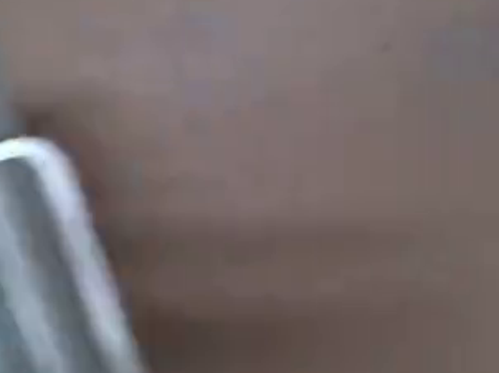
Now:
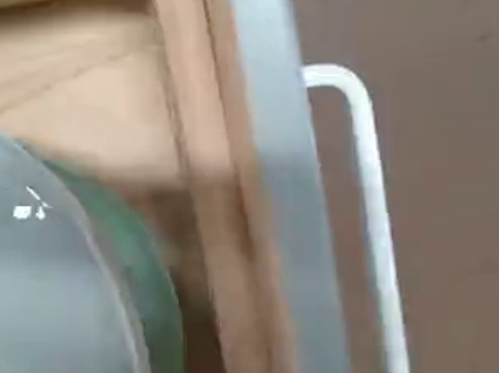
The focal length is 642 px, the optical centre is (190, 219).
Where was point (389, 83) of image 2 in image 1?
[272, 115]
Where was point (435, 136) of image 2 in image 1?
[325, 158]
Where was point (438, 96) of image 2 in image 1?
[322, 121]
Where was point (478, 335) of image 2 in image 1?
[404, 345]
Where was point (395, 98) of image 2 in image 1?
[281, 128]
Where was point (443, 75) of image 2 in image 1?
[324, 101]
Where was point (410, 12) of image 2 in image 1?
[282, 48]
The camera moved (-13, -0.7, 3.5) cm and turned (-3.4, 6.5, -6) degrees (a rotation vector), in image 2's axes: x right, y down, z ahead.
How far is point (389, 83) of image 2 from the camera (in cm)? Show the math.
Match in image 1: (272, 115)
Lens distortion: small
With the camera's turn undone = (272, 115) rotated by (3.4, -6.5, 6) degrees = (212, 82)
Disparity in x = 212 − 389 = -177 px
Pixels from centre = 212 − 190 = 22 px
Depth = (focal length × move right − pixels from centre × move ahead) / disparity = (642 × (-13) − 22 × 3.5) / (-177) = (-8346 − 77) / (-177) = -8423 / (-177) = 47.6 cm
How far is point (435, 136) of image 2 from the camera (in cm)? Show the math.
Match in image 1: (325, 158)
Lens distortion: small
With the camera's turn undone = (325, 158) rotated by (3.4, -6.5, 6) degrees = (259, 131)
Disparity in x = 259 − 435 = -176 px
Pixels from centre = 259 − 190 = 69 px
Depth = (focal length × move right − pixels from centre × move ahead) / disparity = (642 × (-13) − 69 × 3.5) / (-176) = (-8346 − 241.5) / (-176) = -8587.5 / (-176) = 48.8 cm
